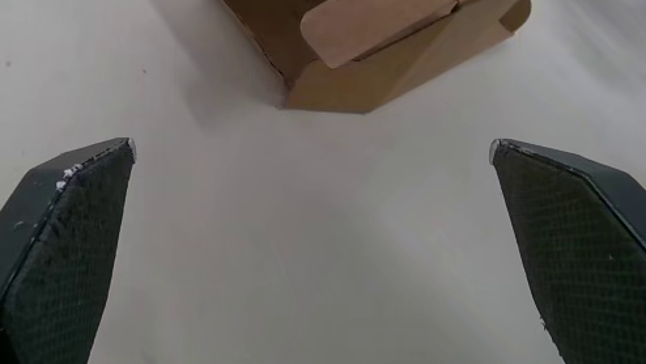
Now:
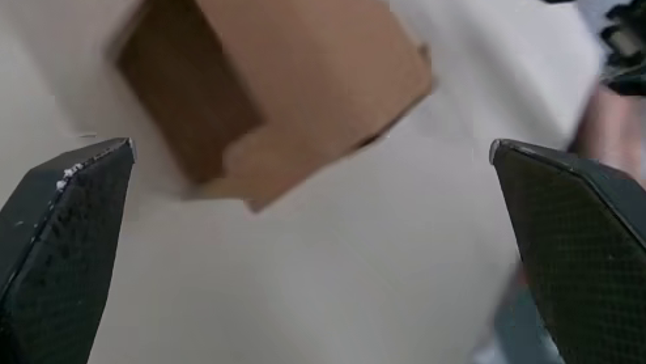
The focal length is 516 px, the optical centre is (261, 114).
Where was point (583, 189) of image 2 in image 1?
on the gripper
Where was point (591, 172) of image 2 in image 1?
on the gripper
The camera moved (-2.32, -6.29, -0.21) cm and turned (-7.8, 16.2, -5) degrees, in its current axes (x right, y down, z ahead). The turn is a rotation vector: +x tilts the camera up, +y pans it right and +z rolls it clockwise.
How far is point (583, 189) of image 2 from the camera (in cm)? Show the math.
Same point in image 1: it moves with the camera, so can't triangulate
Depth ≈ 7.2 cm
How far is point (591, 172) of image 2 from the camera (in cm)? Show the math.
Same point in image 1: it moves with the camera, so can't triangulate
Depth ≈ 7.5 cm
